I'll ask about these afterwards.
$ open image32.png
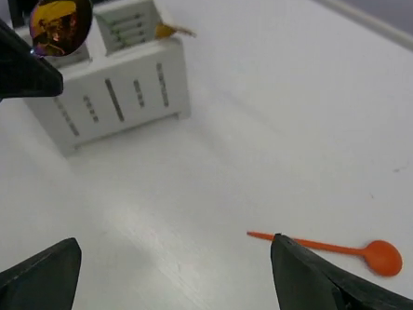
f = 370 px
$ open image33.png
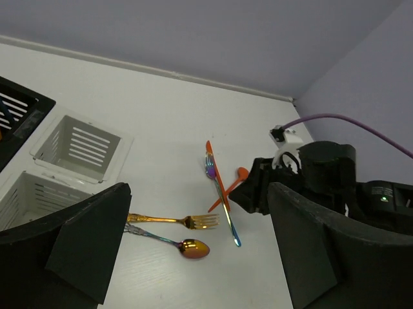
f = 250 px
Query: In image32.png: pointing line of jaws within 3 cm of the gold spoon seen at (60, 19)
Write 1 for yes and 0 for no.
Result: 0
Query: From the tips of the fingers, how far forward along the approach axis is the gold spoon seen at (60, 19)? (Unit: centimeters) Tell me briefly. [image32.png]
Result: About 15.0 cm along the axis.
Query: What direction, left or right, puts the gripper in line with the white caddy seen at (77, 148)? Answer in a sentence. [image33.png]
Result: For the white caddy seen at (77, 148), it's left.
